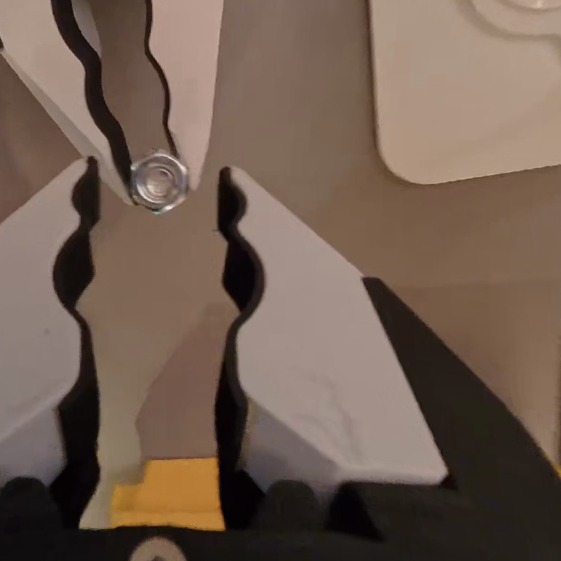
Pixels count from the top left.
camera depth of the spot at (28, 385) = 6.8 cm
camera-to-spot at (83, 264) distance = 10.2 cm
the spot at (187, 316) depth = 33.4 cm
